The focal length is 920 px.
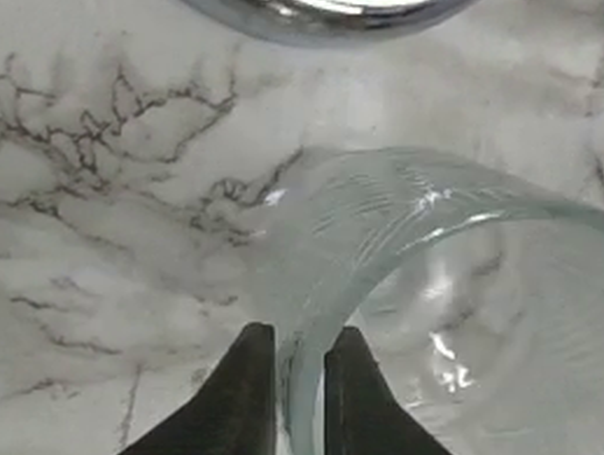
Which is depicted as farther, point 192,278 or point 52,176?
point 192,278

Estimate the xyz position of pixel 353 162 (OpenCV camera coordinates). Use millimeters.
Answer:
(14, -18, 248)

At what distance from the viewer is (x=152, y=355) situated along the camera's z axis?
233 millimetres

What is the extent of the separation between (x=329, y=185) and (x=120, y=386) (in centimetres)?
7.5

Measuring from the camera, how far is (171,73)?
0.222 m

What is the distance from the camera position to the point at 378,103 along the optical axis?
0.819 feet

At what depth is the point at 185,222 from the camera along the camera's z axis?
0.756 ft

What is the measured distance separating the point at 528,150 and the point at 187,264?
112 millimetres

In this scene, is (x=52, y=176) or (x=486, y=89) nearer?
(x=52, y=176)

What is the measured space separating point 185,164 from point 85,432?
71mm

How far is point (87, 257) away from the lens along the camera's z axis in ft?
0.725

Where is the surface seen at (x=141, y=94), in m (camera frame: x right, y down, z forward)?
(-0.038, -0.032, 0.219)

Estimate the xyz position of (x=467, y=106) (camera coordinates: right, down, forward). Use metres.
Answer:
(0.048, -0.035, 0.263)

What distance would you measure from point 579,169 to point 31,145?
169mm

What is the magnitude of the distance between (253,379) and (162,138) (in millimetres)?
118

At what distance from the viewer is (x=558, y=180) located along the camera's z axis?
285mm

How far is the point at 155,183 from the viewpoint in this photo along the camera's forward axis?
225mm

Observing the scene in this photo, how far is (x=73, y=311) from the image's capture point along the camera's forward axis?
0.727 feet

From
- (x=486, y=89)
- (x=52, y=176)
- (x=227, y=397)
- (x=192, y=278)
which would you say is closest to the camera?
(x=227, y=397)

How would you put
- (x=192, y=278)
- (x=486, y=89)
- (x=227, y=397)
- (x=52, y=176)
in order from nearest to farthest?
(x=227, y=397), (x=52, y=176), (x=192, y=278), (x=486, y=89)

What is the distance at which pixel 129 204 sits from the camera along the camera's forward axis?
223mm
